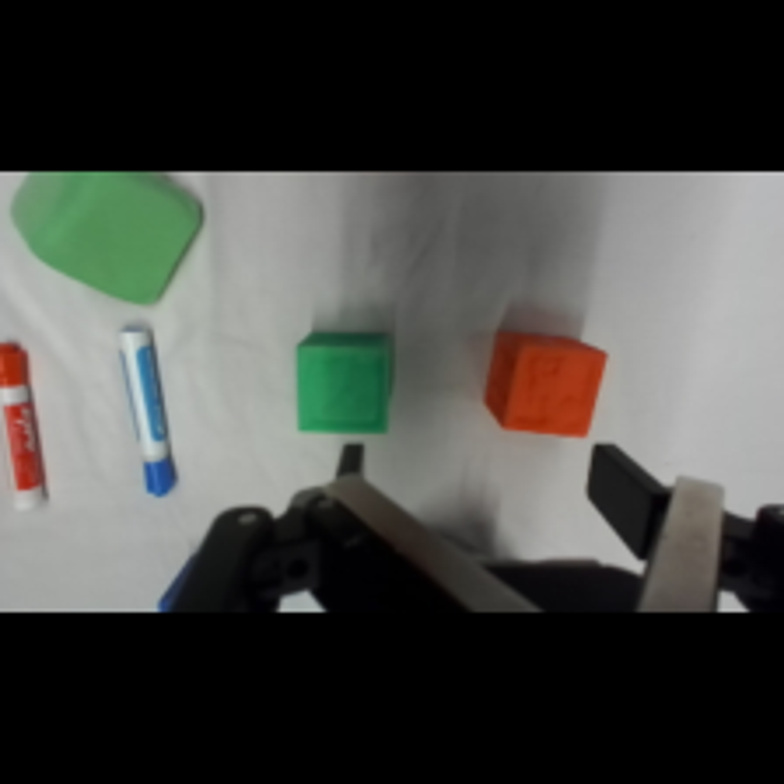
viewer distance to the blue marker at (x=138, y=348) = 27.9 cm
gripper opening for the green cube at (x=344, y=379) = 5.4 cm
